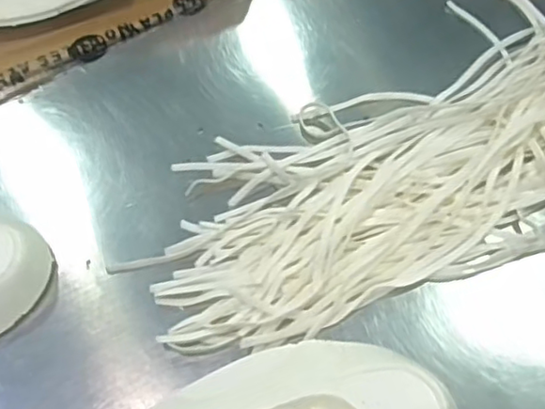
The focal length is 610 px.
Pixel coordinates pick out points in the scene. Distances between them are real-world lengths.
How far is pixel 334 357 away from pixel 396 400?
0.152 ft

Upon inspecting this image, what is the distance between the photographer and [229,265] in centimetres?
45.1

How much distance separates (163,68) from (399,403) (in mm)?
354

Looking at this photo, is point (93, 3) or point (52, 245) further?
point (93, 3)

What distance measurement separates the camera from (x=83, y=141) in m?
0.519

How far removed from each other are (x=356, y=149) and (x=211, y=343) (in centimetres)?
18.5

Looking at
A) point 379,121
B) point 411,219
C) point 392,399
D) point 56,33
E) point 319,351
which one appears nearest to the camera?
point 392,399

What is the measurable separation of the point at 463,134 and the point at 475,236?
87 millimetres

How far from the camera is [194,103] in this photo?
0.533m

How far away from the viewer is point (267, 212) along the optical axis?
466mm

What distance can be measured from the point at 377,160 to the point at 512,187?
0.101m

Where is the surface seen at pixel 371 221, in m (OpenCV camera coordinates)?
(0.073, 0.011, 0.460)

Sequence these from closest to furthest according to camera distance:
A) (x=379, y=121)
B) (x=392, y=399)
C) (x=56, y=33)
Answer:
(x=392, y=399)
(x=379, y=121)
(x=56, y=33)

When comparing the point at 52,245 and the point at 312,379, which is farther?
the point at 52,245

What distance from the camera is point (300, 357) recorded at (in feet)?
1.336

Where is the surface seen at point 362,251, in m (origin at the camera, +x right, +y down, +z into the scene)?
(0.063, 0.032, 0.440)

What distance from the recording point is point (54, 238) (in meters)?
0.474

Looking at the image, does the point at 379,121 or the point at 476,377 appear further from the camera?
the point at 379,121

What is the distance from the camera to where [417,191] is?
1.542ft

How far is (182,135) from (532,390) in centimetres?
31.8

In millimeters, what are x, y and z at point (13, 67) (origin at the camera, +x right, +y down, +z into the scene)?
(-239, -127, 550)

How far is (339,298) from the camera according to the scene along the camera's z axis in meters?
0.431

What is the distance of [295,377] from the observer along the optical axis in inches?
15.36
